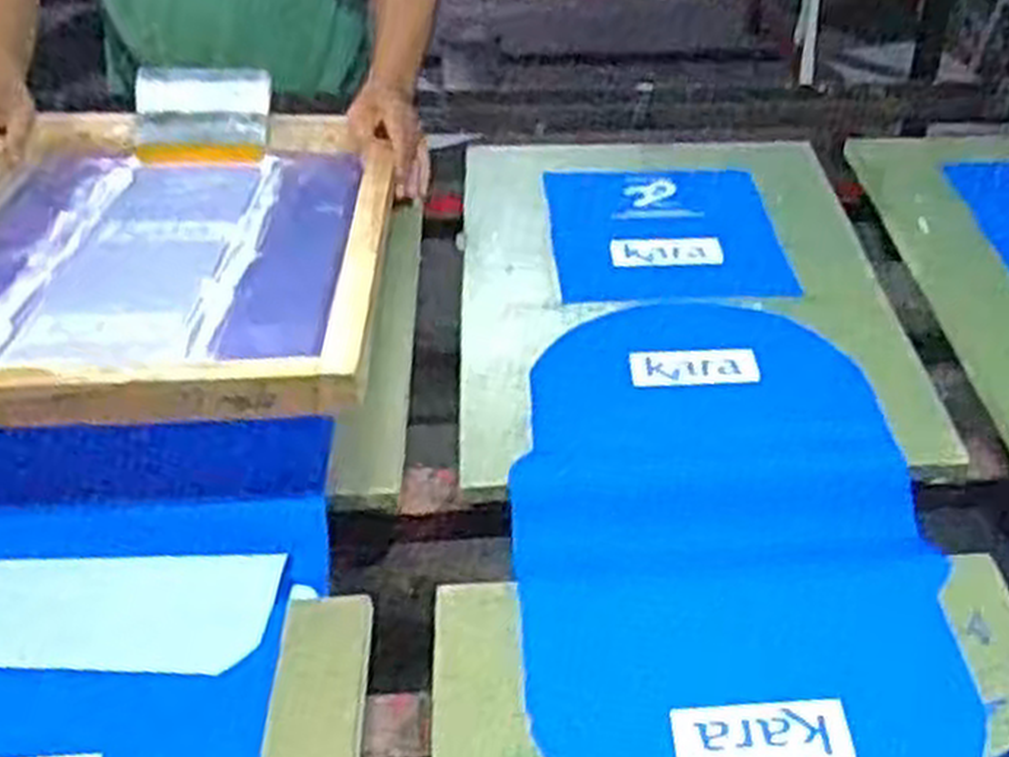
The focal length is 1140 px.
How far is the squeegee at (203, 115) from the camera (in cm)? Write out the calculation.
Edges: (135, 111), (270, 111)
Real size ≈ 16.1 cm
Size in the image = 270 − 135 = 135 px
Distance from the camera = focal length × real size ÷ size in the image = 1140 × 16.1 ÷ 135 = 136.0 cm
